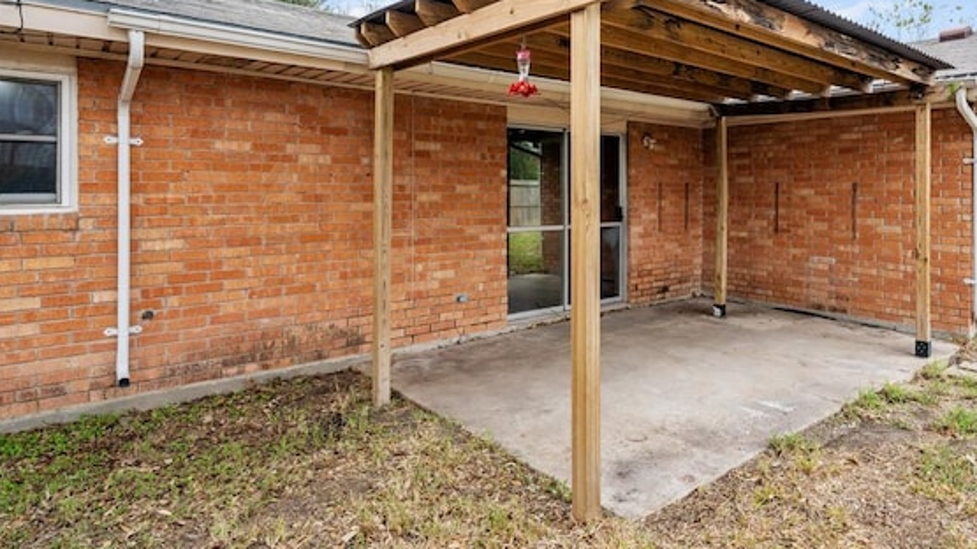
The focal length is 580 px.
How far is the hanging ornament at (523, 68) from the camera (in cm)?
343.6
